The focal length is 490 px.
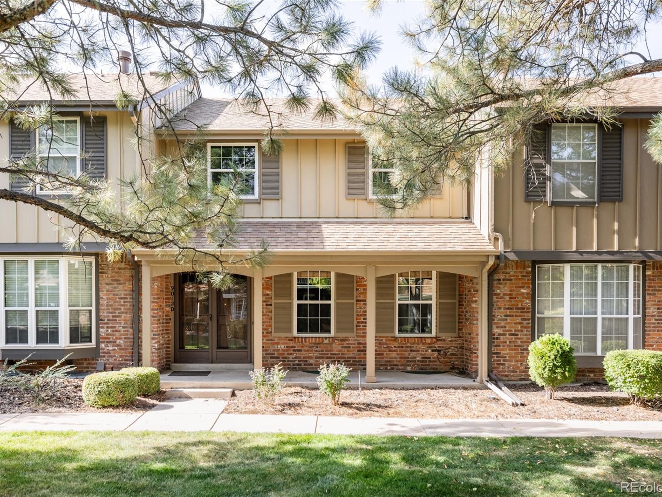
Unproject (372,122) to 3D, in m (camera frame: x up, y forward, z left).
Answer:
(1.60, 6.17, -0.53)

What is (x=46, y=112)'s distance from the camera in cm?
536

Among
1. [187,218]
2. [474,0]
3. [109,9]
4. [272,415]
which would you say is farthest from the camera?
[272,415]

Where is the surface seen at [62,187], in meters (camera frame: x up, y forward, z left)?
(0.67, 5.32, 2.97)

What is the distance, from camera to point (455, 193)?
33.6ft

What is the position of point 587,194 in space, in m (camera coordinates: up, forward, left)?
(1.00, 9.12, -4.78)

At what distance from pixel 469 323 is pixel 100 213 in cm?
740

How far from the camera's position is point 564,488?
4681 millimetres

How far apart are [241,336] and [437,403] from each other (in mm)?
4547

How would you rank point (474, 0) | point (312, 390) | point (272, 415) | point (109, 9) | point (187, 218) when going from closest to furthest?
point (109, 9)
point (187, 218)
point (474, 0)
point (272, 415)
point (312, 390)

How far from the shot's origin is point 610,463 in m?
5.34

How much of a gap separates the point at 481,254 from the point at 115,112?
7.37m

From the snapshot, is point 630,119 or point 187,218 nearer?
point 187,218

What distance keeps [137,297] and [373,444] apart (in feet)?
18.8

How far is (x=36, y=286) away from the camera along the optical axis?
9.31 metres

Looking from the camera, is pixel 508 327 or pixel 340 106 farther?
pixel 508 327

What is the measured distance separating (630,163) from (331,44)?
276 inches

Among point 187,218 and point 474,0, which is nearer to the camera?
point 187,218

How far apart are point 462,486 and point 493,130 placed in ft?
13.6

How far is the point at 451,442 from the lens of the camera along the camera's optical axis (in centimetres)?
601

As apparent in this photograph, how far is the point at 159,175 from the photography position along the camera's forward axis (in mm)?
5019

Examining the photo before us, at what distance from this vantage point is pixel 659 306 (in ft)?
30.9

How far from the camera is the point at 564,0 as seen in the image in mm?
5799
